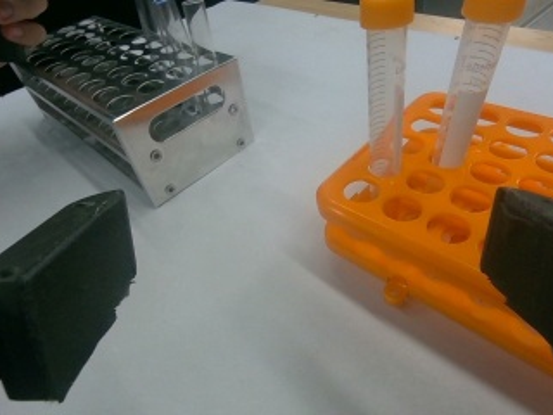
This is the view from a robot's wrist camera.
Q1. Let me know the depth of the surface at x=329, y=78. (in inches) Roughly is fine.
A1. 15

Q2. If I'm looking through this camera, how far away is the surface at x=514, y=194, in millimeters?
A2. 78

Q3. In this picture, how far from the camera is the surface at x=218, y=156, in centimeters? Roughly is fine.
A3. 30

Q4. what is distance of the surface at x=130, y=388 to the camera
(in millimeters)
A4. 184

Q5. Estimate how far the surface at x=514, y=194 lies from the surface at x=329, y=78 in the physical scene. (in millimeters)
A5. 327

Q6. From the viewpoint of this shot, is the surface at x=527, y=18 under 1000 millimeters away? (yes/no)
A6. no

